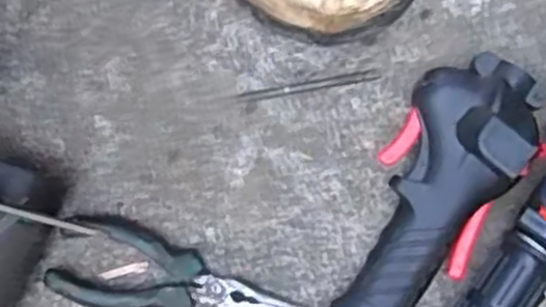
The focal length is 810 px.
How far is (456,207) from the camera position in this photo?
477 millimetres

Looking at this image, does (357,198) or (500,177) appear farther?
(357,198)

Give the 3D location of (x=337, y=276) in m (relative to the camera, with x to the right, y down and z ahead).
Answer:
(0.041, 0.078, 0.511)

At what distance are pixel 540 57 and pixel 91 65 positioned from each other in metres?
0.301

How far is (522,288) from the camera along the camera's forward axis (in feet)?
1.479

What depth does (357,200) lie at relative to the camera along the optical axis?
52.1cm

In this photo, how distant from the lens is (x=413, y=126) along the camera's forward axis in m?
0.491

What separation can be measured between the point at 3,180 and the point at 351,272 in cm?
21.6

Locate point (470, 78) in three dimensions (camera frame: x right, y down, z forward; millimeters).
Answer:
(120, -46, 480)

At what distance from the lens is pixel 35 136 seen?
55.4cm

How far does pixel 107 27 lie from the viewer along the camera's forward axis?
552 mm

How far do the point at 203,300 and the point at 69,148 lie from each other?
0.451ft

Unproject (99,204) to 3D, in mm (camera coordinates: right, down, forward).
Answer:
(-111, 33, 534)

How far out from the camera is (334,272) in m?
0.511

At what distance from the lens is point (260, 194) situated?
1.725 ft

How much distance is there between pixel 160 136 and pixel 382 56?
6.14 inches

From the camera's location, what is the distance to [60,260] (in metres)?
0.528

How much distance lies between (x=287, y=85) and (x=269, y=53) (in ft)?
0.083

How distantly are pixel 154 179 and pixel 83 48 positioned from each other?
0.103 metres

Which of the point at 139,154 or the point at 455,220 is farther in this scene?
the point at 139,154
